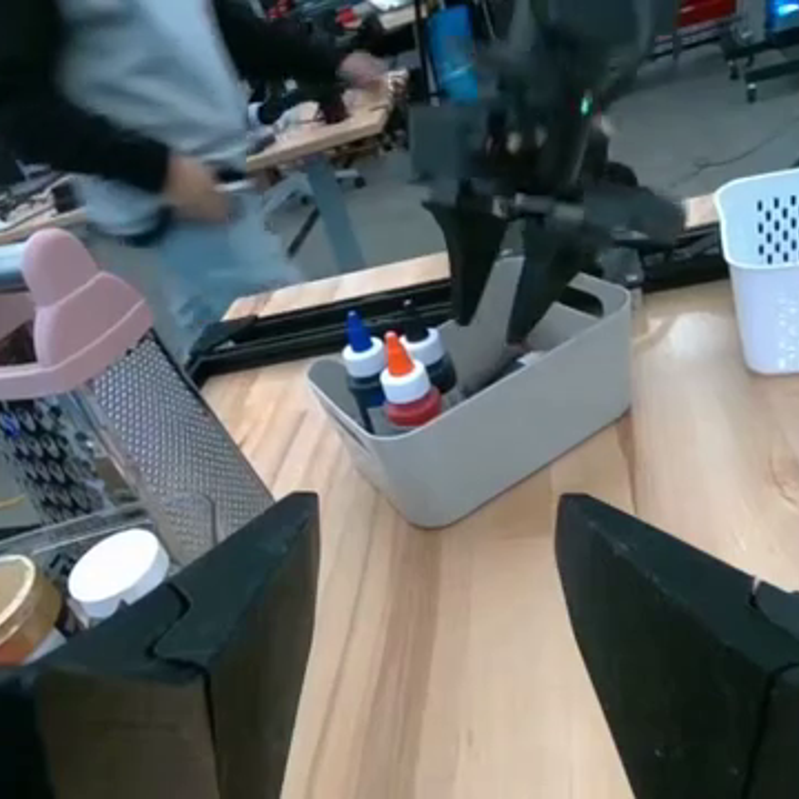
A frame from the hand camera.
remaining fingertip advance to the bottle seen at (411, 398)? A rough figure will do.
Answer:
Approx. 29 cm.
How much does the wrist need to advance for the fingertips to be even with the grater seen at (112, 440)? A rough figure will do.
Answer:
Still 25 cm.
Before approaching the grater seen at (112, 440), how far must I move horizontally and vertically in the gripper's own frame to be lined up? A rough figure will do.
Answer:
To line the gripper up with the grater seen at (112, 440) in its own frame, it should move 15 cm left and 9 cm down.
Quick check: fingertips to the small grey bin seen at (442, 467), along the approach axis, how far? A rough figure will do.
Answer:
Roughly 28 cm.
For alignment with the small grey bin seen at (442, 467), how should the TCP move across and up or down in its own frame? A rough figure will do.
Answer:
Move 3 cm right and 12 cm down.
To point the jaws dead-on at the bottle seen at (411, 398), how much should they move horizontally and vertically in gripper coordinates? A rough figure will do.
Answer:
It's 1 cm right and 8 cm down in the gripper's frame.
